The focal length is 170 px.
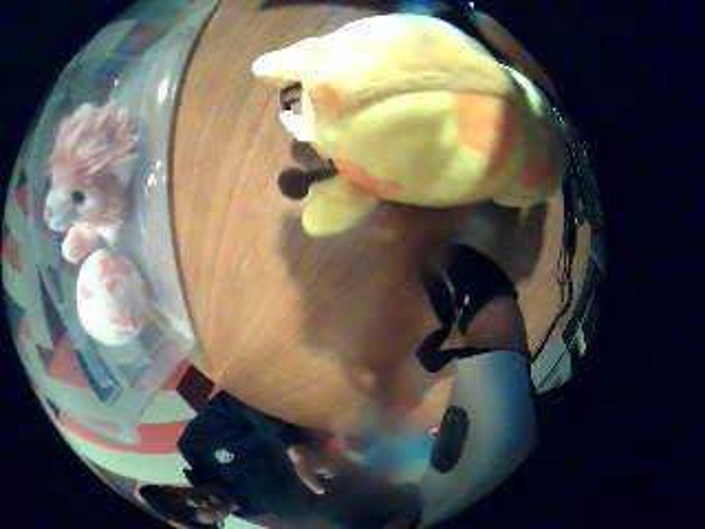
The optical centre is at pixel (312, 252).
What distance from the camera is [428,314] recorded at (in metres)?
0.089

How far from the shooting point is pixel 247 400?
9.78 inches
